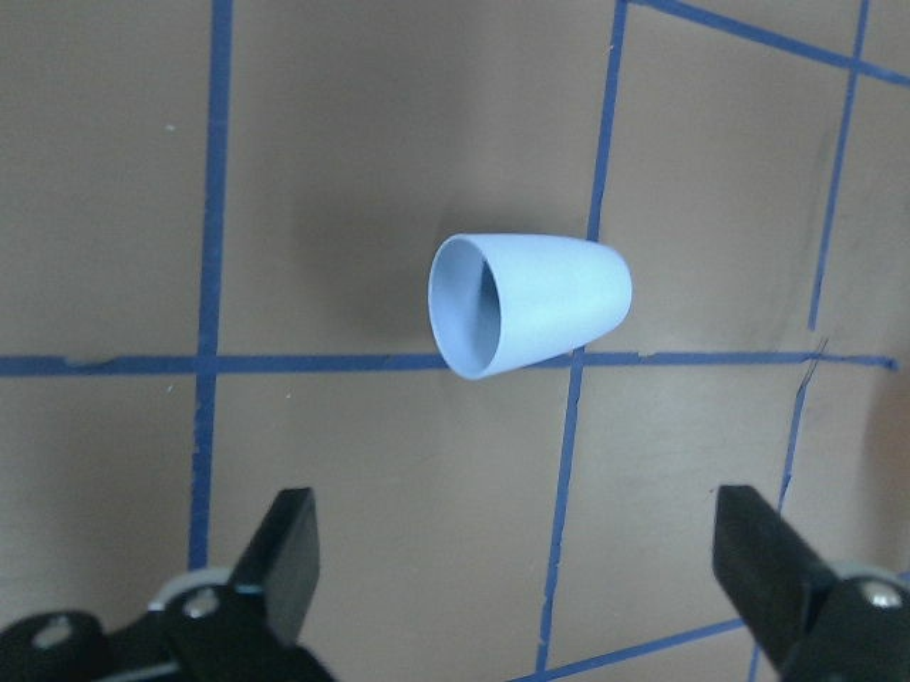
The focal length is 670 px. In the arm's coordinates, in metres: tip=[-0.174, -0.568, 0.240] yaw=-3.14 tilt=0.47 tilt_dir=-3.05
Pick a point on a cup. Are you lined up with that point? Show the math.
Cup: pixel (516, 299)
Going straight down, the gripper lands at: (306, 346)
Error right in the picture ≈ 0.092 m
Error up in the picture ≈ 0.028 m
Picture right, in the arm's axes = (cos(yaw), sin(yaw)) = (cos(-3.14), sin(-3.14)) = (-1.000, -0.002)
Picture up, in the arm's axes = (-sin(yaw), cos(yaw)) = (0.002, -1.000)
Move = error right × picture right + error up × picture up = 0.092 × (-1.000, -0.002) + 0.028 × (0.002, -1.000) = (-0.092, -0.028) m
Target = tip + move = (-0.174, -0.568) + (-0.092, -0.028) = (-0.266, -0.596) m
Length of the move = √((-0.092)² + (-0.028)²) = 0.096 m
Lined up (within 0.02 m)? 0.096 ≥ 0.02, so no
